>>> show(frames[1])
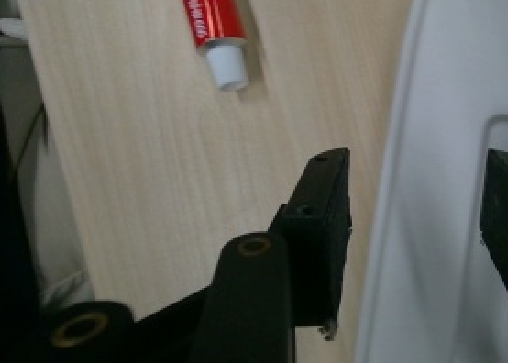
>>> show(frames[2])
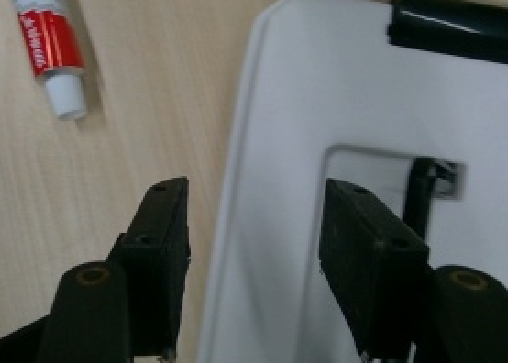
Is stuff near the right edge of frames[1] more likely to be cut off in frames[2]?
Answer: no
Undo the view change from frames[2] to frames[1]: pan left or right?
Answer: right
